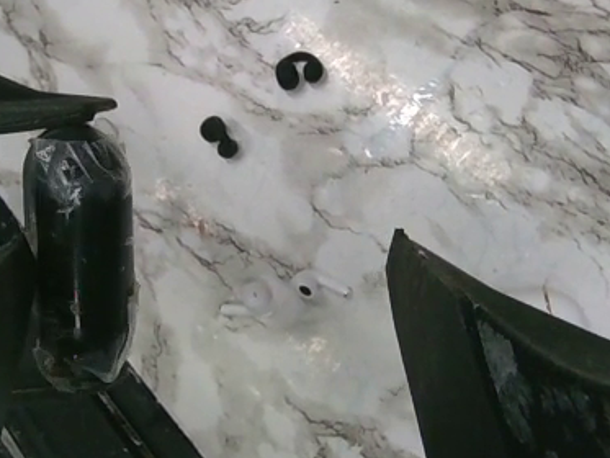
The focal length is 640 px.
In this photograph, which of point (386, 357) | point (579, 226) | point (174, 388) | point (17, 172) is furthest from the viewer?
point (17, 172)

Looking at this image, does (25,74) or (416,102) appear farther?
(25,74)

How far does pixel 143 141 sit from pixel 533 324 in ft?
1.107

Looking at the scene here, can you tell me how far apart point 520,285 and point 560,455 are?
265 millimetres

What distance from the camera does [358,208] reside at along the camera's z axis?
1.172 feet

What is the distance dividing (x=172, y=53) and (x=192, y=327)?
0.172m

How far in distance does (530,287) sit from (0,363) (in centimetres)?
26.7

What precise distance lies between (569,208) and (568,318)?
0.053 metres

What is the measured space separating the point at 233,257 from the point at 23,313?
0.785 ft

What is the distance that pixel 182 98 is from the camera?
39.3 cm

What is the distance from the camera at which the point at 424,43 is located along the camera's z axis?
0.353 meters

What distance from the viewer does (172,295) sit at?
1.265 feet

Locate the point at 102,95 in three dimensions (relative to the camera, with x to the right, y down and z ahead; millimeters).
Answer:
(-135, -89, 411)

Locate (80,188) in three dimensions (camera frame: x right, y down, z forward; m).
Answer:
(-0.053, -0.009, 0.147)

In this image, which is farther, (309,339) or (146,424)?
(146,424)

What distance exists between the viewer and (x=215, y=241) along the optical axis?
38.0cm

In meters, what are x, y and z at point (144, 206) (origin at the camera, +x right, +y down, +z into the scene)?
(-0.101, -0.014, 0.396)

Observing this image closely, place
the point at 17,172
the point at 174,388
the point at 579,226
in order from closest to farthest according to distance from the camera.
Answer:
the point at 579,226
the point at 174,388
the point at 17,172

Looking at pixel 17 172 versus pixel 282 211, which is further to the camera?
pixel 17 172

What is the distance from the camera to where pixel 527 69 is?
337 millimetres

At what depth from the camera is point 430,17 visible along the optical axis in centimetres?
35.2

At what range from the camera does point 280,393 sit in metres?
0.363

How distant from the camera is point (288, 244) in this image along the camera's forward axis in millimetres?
367
